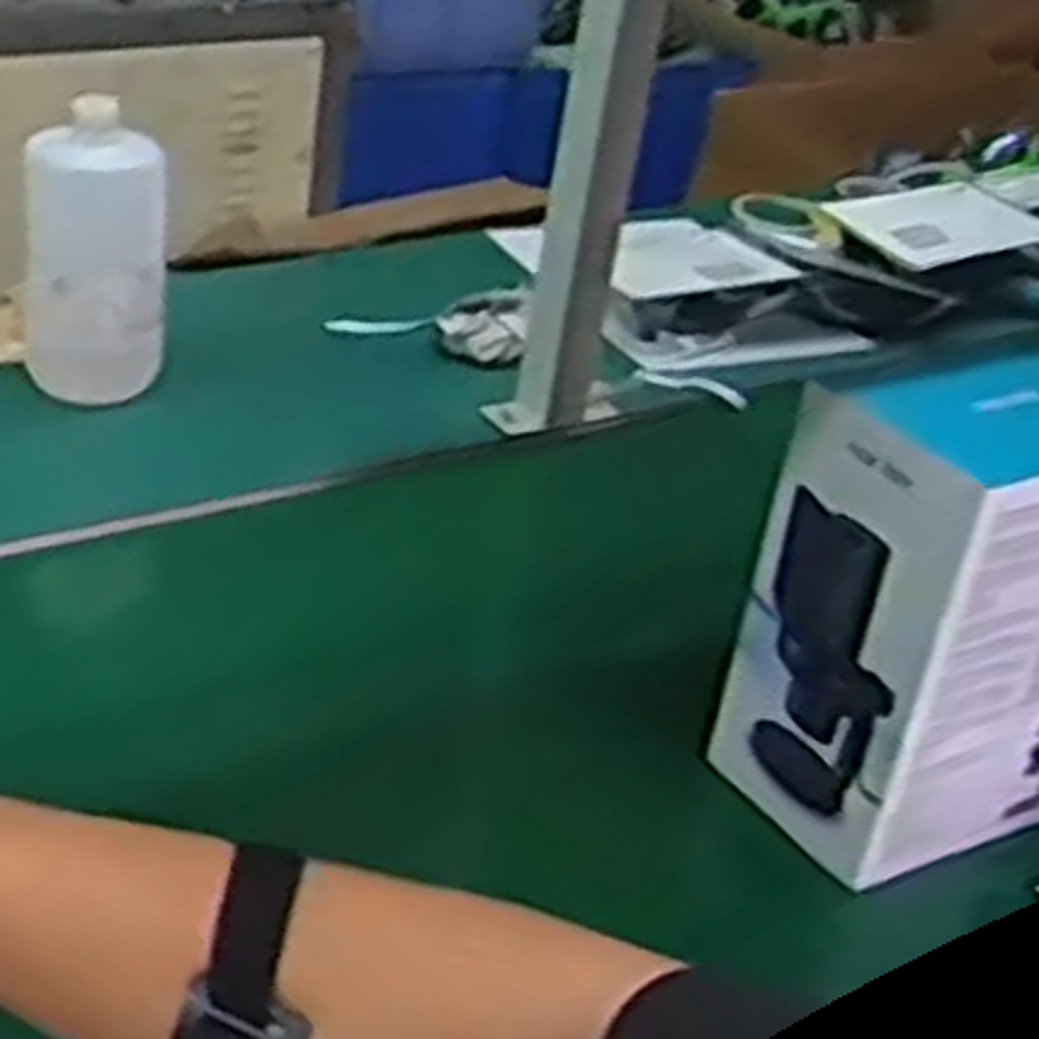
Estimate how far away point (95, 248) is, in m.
1.19
